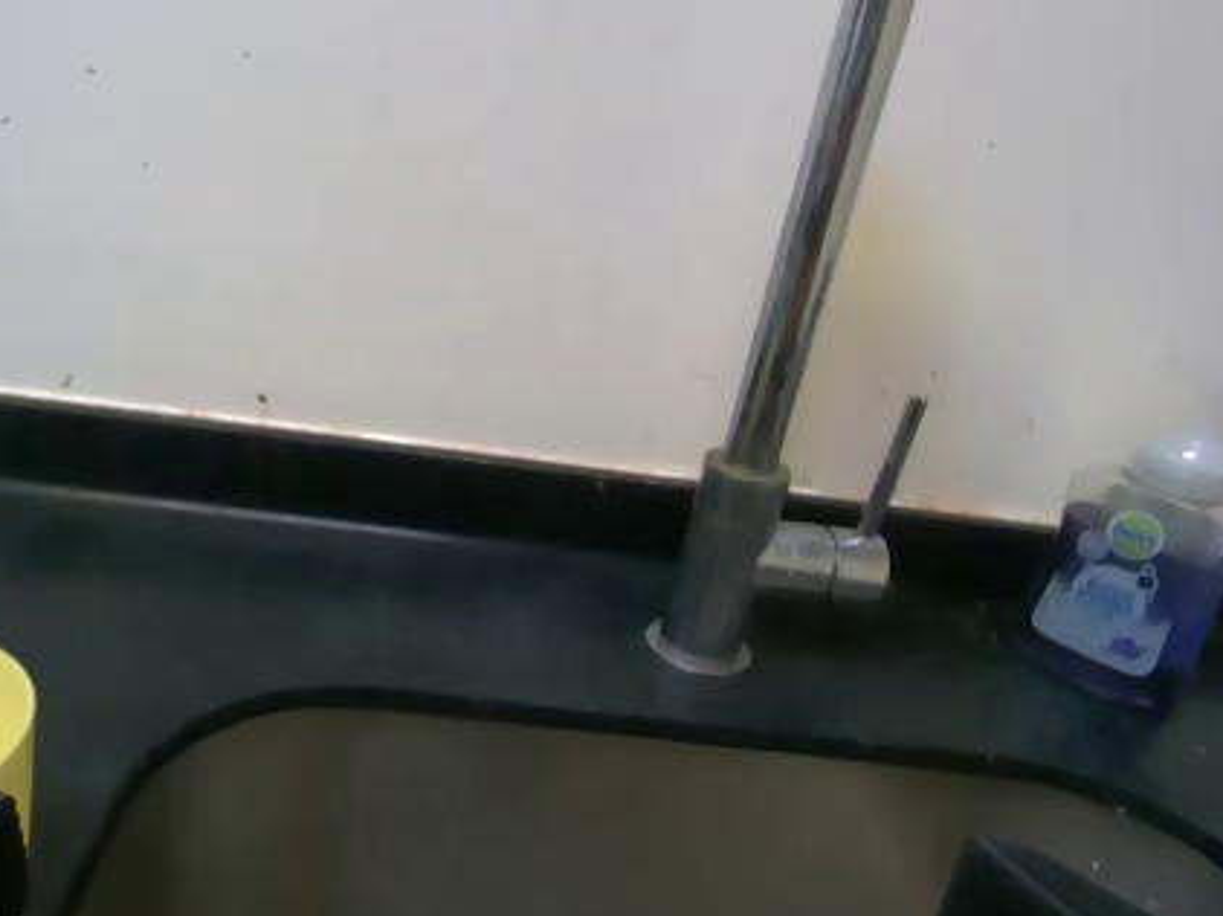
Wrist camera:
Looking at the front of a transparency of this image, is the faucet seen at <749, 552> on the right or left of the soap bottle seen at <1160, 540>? left
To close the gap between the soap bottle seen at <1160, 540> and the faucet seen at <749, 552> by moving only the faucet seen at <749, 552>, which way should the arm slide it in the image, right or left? right
